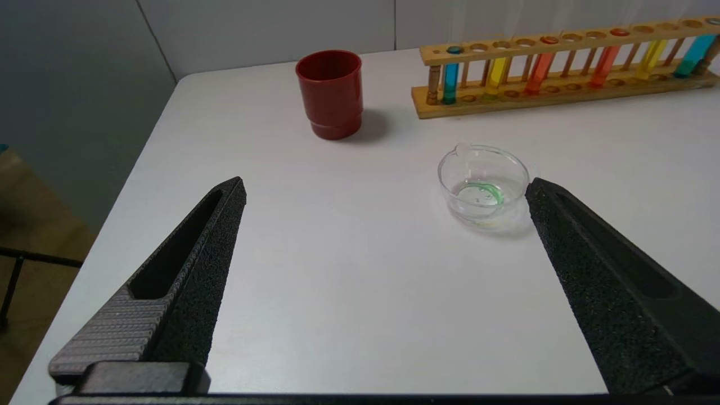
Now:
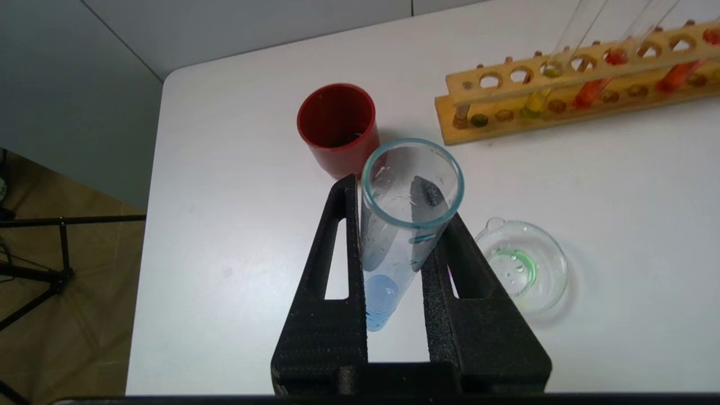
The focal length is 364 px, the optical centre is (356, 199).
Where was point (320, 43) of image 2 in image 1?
hidden
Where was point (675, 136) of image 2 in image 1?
[608, 116]
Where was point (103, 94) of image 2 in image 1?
[119, 91]
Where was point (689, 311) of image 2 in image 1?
[642, 225]
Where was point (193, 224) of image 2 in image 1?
[181, 168]
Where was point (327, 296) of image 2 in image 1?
[304, 218]
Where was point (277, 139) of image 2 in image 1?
[272, 114]
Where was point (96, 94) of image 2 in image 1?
[113, 90]
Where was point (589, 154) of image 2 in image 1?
[541, 125]
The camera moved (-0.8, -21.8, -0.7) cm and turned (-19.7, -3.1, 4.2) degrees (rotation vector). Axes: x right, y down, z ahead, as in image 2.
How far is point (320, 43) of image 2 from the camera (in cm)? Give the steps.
Same point in image 1: hidden, so can't triangulate
Depth ~ 54.0 cm
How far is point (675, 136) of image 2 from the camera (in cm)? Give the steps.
Same point in image 1: (608, 116)
Lens distortion: small
Corrected for the turn = (608, 116) rotated by (19.7, 3.1, -4.2) degrees = (672, -66)
Disparity in y = -66 - 136 = -202 px
Pixels from centre = -66 - 199 = -265 px
Depth = (focal length * move down - pixels from centre * move ahead) / disparity = (364 * (-21.8) - (-265) * (-0.7)) / (-202) = (-7935.2 - 185.5) / (-202) = -8120.7 / (-202) = 40.2 cm
